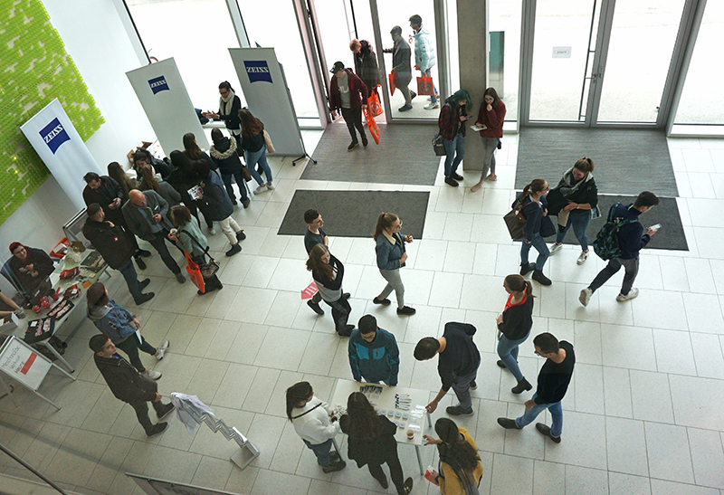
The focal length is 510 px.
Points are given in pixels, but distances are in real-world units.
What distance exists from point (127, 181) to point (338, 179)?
312cm

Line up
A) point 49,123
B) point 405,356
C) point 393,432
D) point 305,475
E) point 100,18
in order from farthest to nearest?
point 100,18, point 49,123, point 405,356, point 305,475, point 393,432

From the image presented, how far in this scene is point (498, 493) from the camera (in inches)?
166

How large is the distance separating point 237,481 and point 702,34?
8.12 metres

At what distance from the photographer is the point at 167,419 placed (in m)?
5.00

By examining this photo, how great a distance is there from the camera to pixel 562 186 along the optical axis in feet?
18.4

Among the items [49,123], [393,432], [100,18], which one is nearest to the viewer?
[393,432]

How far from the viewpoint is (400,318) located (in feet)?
19.3

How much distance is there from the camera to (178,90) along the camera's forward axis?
8.24 meters

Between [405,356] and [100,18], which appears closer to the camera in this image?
[405,356]

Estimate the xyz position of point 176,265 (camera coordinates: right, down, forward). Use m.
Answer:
(-2.51, 0.24, 6.88)

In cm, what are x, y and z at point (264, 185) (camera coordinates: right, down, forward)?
(-160, -102, 836)

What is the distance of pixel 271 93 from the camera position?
8312 mm

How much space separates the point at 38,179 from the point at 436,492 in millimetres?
6674

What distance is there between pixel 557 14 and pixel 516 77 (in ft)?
3.44

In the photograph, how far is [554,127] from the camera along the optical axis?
852cm

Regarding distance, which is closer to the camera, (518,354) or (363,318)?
(363,318)

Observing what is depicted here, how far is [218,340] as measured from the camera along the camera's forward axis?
6051 millimetres

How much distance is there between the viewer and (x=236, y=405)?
530 cm

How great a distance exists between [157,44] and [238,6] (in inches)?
81.8

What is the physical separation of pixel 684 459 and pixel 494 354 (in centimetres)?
181

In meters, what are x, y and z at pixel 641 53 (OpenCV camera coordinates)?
(4.14, -2.87, 7.56)

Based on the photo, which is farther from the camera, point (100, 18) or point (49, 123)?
point (100, 18)
